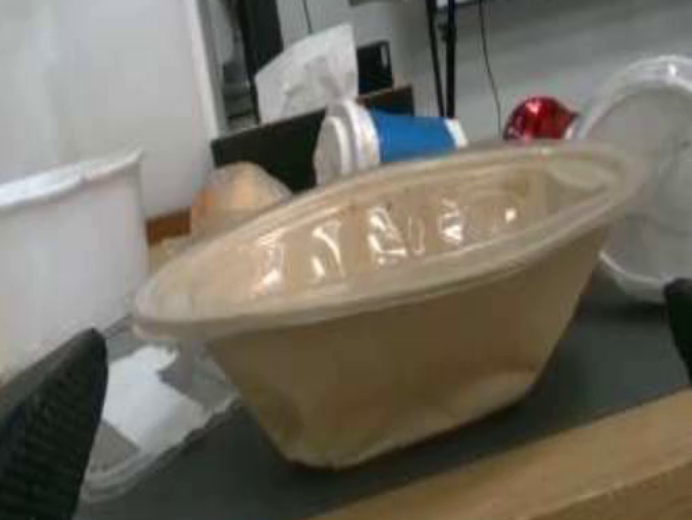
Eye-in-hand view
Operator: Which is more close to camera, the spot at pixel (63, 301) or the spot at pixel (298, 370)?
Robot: The spot at pixel (298, 370)
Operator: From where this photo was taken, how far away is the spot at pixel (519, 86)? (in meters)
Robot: 3.092 m
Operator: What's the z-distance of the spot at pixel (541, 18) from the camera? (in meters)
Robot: 3.073 m
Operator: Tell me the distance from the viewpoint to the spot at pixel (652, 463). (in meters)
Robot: 0.221 m
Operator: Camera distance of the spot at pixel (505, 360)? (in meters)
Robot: 0.249 m
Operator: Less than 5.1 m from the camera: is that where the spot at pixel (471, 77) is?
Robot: Yes
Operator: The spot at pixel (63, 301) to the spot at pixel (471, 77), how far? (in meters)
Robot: 2.775 m
